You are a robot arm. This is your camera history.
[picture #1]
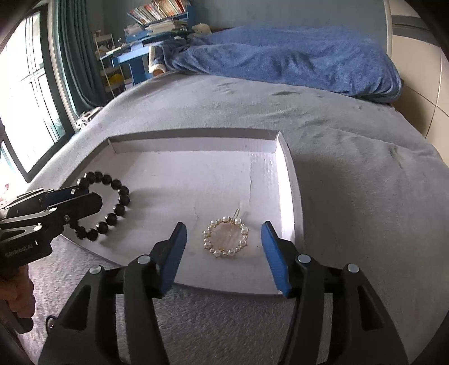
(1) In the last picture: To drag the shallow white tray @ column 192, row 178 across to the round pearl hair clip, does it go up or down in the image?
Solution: down
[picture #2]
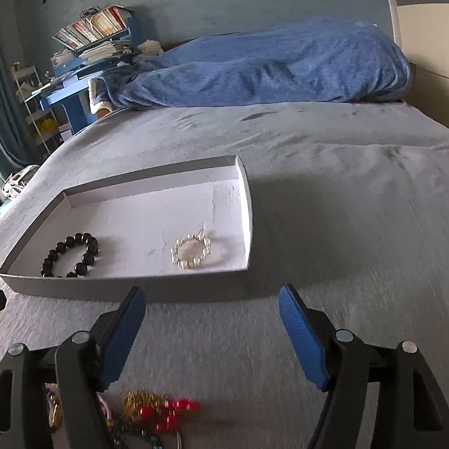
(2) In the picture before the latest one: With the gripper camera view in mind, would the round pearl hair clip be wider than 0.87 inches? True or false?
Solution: True.
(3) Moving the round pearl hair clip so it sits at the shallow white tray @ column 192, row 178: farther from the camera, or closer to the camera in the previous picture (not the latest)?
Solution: farther
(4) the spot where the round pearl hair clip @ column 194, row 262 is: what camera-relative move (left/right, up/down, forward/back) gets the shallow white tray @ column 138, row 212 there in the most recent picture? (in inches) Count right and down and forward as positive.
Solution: [3.1, 2.0, -3.6]
